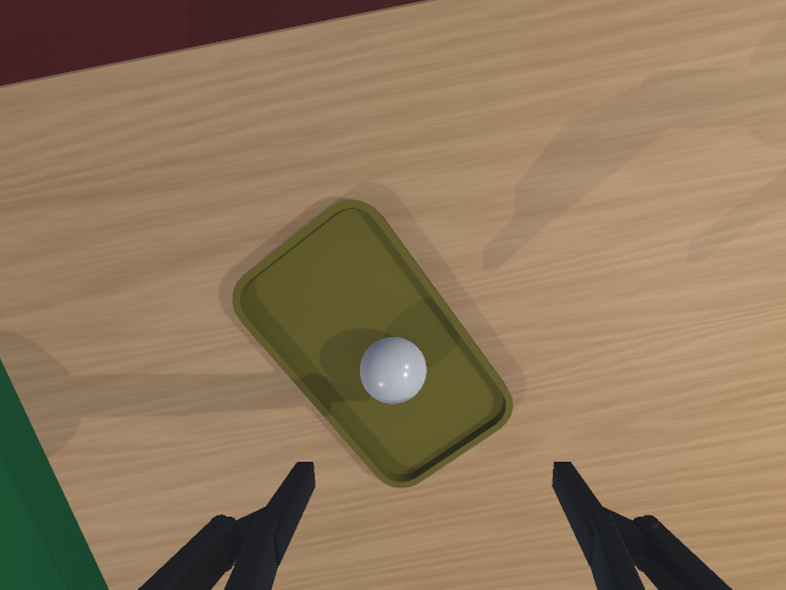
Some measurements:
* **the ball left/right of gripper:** left
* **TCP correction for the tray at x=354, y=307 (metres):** 0.05 to the left, 0.05 up
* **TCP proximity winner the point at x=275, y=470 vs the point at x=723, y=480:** point at x=275, y=470
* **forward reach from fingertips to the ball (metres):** 0.06
